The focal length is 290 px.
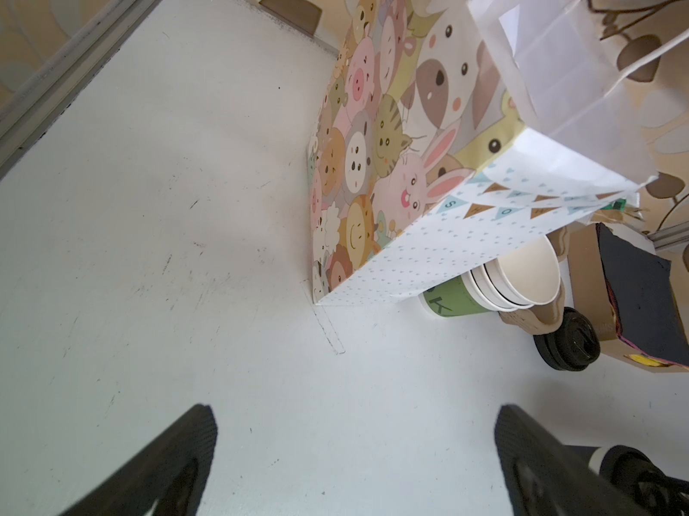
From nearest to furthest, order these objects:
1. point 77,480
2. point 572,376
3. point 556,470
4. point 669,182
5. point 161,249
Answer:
1. point 556,470
2. point 77,480
3. point 161,249
4. point 572,376
5. point 669,182

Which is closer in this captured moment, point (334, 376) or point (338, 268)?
point (338, 268)

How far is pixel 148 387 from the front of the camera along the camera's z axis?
0.258 m

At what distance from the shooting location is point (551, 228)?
19.3 cm

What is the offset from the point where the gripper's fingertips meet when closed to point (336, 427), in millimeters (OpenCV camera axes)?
(-11, 113, 204)

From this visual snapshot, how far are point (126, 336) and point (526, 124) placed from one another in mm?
326

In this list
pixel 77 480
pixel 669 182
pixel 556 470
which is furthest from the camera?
pixel 669 182

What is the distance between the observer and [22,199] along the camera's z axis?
0.898 feet

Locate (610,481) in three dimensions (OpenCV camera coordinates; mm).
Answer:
(252, 198, 259)

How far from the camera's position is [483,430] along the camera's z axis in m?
0.354

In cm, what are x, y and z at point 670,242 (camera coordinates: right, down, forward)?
(83.1, -3.6, 69.1)

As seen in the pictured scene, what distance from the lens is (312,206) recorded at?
0.340 meters

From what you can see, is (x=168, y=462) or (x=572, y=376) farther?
(x=572, y=376)

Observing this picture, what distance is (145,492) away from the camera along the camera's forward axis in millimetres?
67

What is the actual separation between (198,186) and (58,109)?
5.96 inches

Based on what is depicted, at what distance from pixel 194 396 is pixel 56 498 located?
0.099 meters

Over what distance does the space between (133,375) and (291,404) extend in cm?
14.0

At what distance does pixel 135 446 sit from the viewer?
243 mm

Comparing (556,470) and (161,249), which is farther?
(161,249)

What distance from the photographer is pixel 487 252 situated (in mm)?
225

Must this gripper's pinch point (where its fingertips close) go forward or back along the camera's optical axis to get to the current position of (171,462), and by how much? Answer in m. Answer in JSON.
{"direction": "back", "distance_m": 0.019}

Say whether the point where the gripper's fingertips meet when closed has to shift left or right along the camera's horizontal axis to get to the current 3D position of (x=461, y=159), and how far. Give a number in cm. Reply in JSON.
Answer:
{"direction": "right", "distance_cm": 5.0}

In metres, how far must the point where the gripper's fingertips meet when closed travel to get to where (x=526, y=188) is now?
0.124

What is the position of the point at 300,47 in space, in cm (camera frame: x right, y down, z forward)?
(-6.9, -31.5, 46.6)

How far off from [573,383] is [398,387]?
1.030 ft

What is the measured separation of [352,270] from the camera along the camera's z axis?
0.777 feet

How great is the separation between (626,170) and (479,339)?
0.956ft
